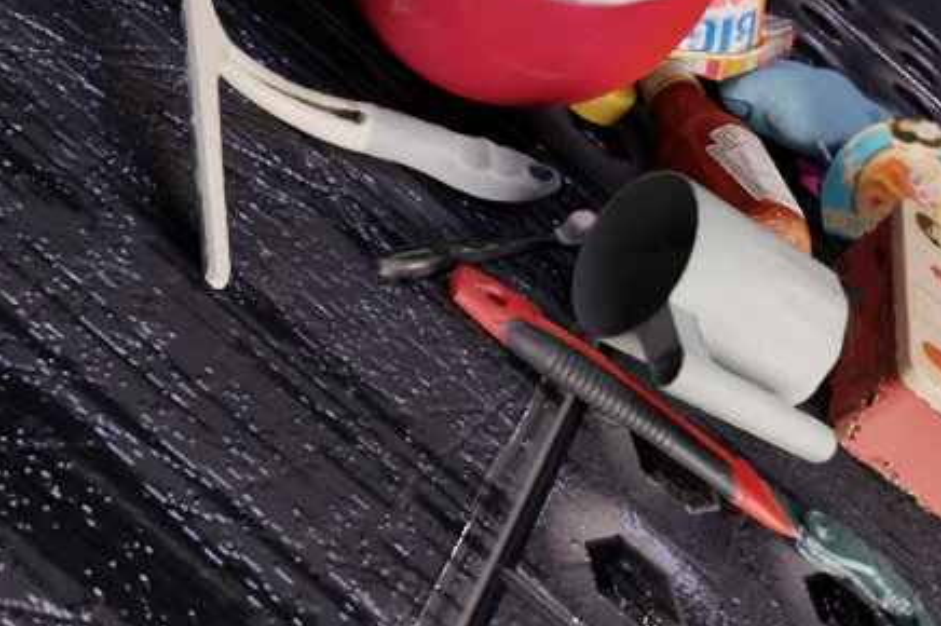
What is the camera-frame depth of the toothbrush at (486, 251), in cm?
88.7
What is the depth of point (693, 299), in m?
0.858
